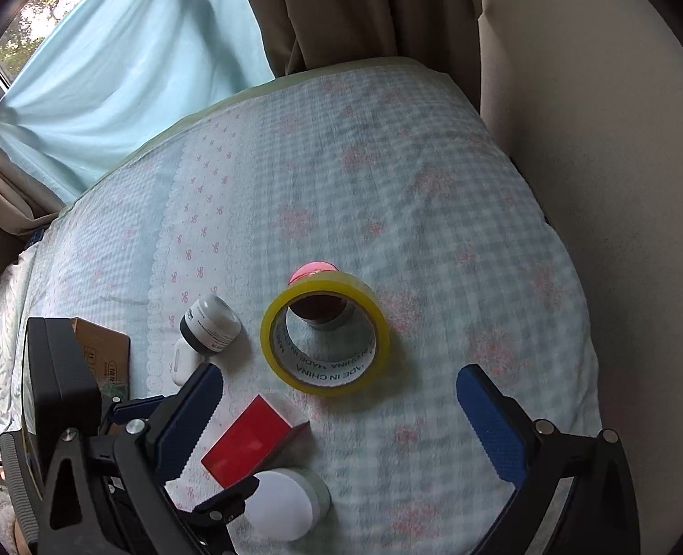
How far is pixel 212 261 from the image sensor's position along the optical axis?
0.327 meters

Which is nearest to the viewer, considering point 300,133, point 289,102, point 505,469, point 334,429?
point 505,469

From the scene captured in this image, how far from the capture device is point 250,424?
0.206m

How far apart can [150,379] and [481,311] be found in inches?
15.67

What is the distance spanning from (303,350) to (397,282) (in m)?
0.111

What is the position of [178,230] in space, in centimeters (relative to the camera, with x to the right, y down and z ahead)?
(-24.7, -7.4, 36.7)

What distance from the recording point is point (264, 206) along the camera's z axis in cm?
34.0

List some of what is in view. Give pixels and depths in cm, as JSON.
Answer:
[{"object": "dark red round tin", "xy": [319, 306], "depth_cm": 22.9}]

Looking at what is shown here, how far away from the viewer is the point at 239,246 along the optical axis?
1.065 feet

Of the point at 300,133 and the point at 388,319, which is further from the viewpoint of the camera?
the point at 300,133

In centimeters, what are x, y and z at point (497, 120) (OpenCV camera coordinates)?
(36.4, -37.0, 50.1)

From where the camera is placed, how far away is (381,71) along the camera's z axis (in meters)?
0.418

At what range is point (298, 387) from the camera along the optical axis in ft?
0.681

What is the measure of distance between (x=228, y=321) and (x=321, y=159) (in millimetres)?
238

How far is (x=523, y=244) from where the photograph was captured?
250 mm

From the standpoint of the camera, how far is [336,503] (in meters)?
0.189

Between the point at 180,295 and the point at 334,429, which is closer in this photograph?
the point at 334,429

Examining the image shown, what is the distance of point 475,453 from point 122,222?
0.673 m
